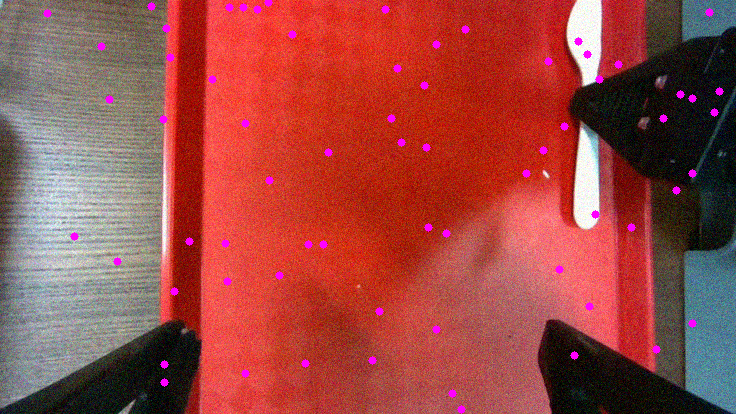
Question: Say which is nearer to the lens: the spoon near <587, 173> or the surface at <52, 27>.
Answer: surface at <52, 27>

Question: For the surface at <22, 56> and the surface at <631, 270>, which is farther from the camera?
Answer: surface at <631, 270>

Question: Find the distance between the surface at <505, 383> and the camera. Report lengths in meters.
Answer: 0.228

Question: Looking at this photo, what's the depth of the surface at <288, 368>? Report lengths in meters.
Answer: 0.190

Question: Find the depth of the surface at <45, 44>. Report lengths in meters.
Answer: 0.167

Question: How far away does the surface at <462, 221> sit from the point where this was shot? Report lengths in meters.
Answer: 0.223

